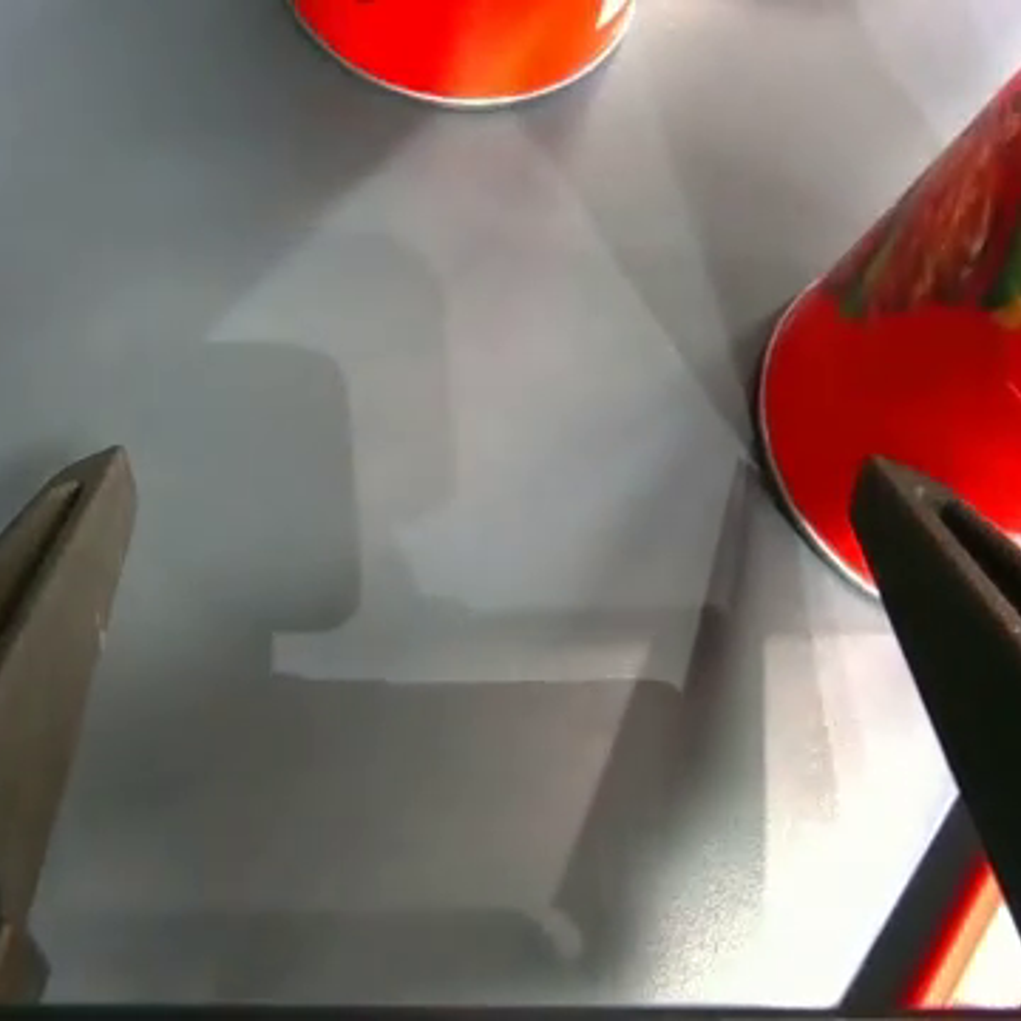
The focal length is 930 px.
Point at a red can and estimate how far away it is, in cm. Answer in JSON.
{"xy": [452, 52], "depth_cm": 15.1}
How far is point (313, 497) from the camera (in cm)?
14.2
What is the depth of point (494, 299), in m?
0.154
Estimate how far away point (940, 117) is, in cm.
17.2
